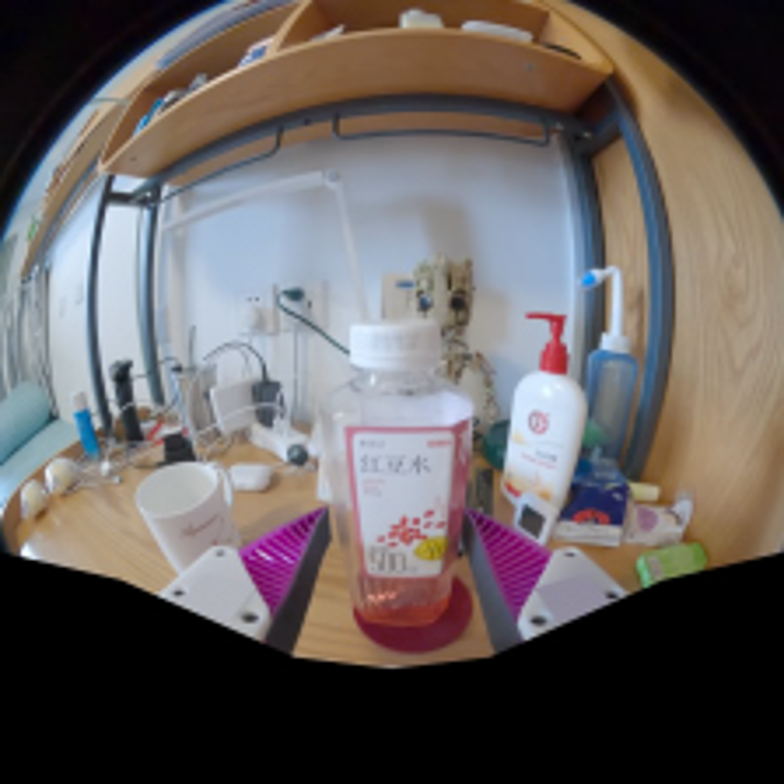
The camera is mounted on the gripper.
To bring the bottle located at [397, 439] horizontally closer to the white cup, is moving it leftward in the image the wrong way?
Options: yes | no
no

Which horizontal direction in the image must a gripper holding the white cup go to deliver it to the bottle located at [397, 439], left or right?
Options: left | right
right

